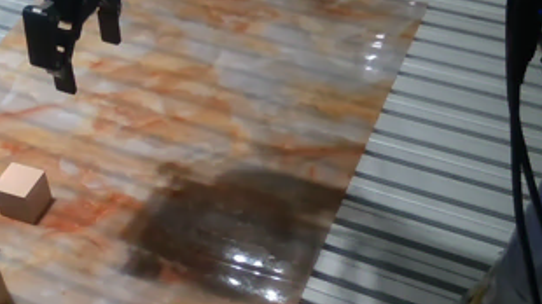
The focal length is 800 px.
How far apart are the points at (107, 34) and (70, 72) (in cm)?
9.2
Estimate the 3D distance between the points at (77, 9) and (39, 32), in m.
0.044
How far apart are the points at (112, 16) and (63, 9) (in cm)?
9.9
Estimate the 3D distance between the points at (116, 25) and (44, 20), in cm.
13.3
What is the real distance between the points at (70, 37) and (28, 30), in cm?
4.2
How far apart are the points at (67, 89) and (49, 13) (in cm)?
9.5
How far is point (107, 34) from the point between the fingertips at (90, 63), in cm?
4.4
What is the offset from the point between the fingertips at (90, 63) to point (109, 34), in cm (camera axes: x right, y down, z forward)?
1.8, -3.5, 1.8
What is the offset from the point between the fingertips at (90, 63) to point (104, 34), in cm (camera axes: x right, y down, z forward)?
1.2, -3.6, 2.1
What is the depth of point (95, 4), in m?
0.789
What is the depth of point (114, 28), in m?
0.846
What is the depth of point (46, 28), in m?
0.727
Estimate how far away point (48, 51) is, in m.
0.743
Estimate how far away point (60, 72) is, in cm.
78.0
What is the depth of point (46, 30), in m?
0.728
